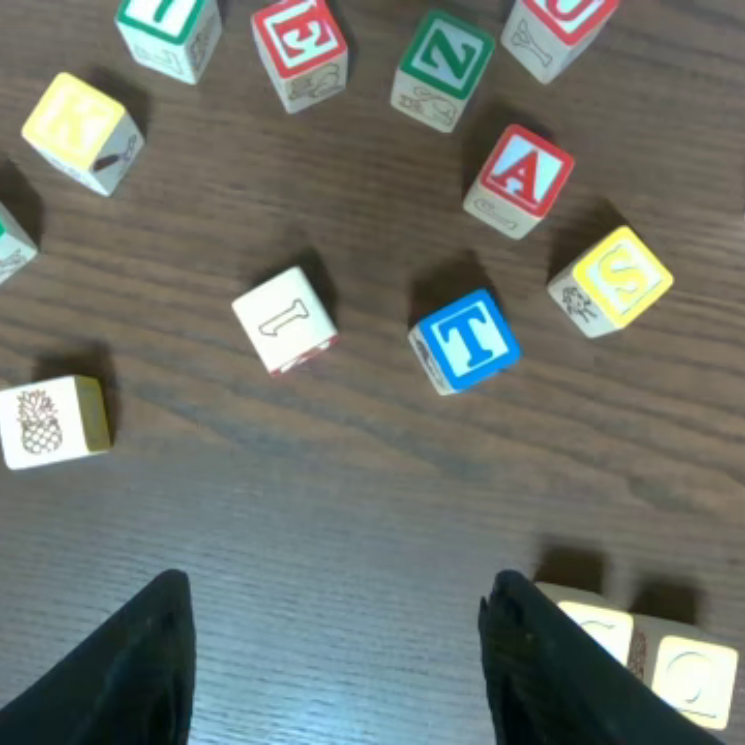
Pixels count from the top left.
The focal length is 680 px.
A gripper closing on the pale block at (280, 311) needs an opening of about 3cm.
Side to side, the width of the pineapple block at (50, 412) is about 4cm.
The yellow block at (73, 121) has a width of 3cm.
